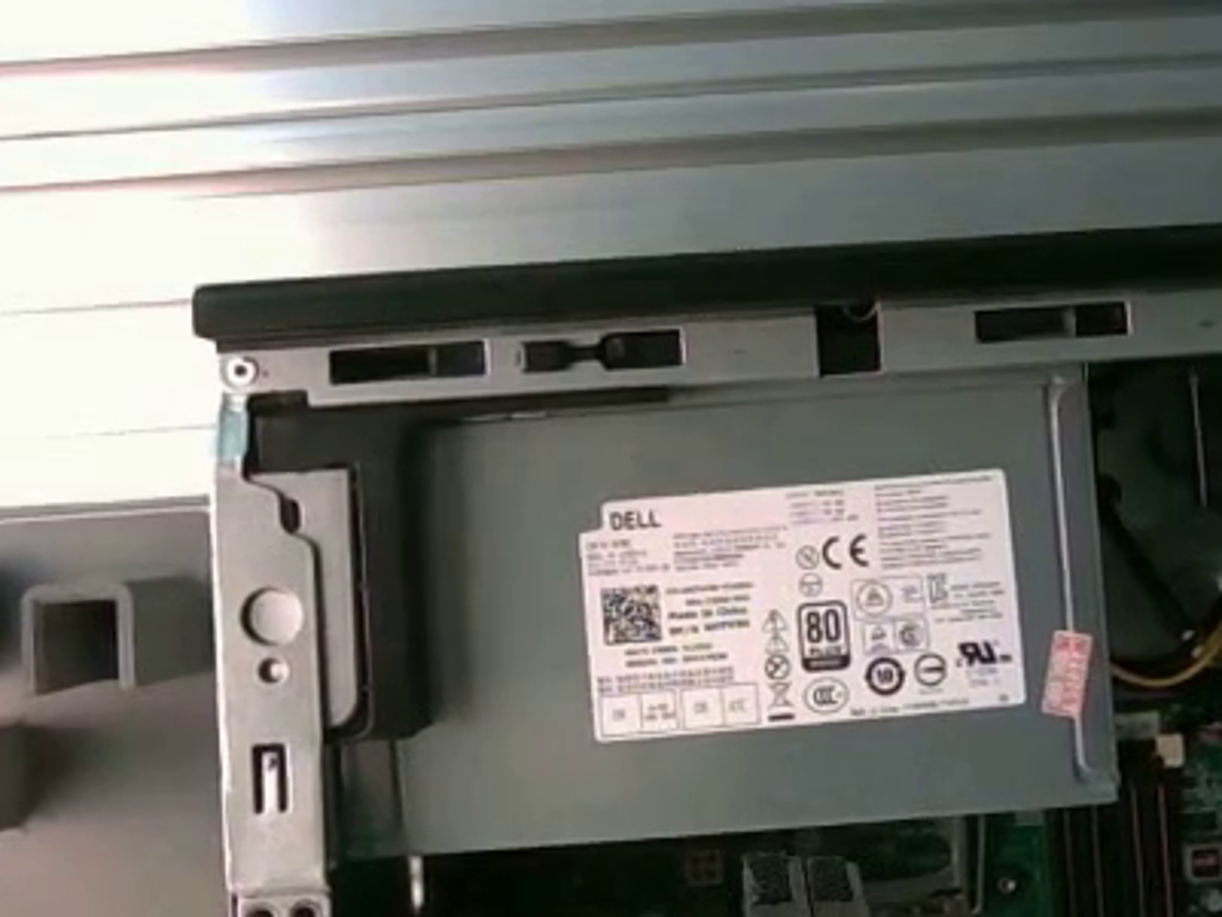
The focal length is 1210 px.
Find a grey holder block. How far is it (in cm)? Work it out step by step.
Pixel: (114, 632)
Edges: (114, 579), (121, 682)
Size in the image = sqrt((121 - 114)^2 + (682 - 579)^2) = 103 px
Physical size: about 2.8 cm
Depth = focal length * physical size / size in the image = 1210 * 2.8 / 103 = 32.9 cm
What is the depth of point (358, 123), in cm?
37.8
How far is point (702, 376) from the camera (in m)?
0.207
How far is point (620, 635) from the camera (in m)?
0.213
